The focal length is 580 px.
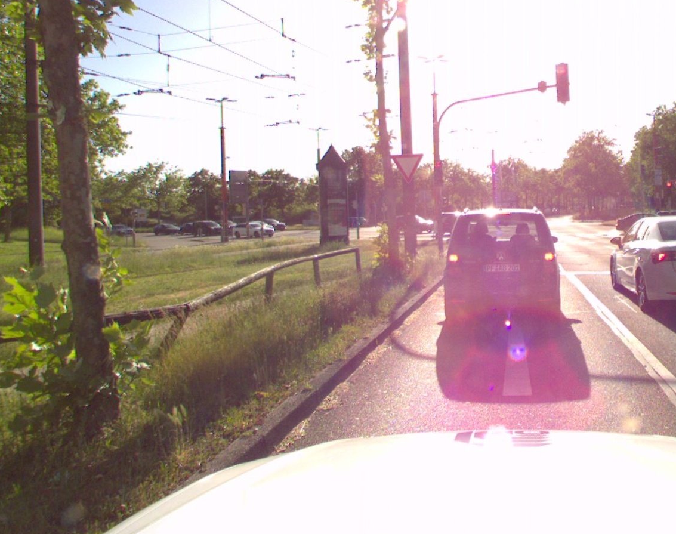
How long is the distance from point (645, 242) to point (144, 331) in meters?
6.83

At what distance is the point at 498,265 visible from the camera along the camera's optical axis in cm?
789

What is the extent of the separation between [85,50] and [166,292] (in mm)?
9642

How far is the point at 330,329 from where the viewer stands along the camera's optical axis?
6.40m

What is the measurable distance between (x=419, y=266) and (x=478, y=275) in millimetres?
5812

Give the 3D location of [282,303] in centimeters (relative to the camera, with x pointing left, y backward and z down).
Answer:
(66, -840, 48)

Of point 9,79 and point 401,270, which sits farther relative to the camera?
point 9,79

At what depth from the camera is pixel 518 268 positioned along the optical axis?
25.5 feet

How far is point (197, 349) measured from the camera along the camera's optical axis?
5.54 m

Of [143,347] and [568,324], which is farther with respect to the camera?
[568,324]

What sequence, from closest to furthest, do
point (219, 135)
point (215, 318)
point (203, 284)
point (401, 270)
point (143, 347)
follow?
point (143, 347) → point (215, 318) → point (401, 270) → point (203, 284) → point (219, 135)

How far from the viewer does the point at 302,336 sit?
6925 mm

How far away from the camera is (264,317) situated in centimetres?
788

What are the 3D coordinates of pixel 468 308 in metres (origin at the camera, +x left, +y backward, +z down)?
(-1.85, -8.08, 0.59)

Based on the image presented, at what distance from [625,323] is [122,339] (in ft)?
19.6

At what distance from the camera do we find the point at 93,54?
4.30 meters

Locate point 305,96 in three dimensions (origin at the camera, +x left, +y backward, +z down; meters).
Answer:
(1.11, -23.24, -6.55)

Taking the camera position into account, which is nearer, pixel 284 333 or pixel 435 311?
pixel 284 333

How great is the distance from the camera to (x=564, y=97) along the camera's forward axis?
15363 mm

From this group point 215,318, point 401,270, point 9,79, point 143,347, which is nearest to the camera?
point 143,347

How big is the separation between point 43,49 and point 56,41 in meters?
0.15

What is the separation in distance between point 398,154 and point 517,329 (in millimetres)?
8380

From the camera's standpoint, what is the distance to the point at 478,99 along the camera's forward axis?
1699 cm
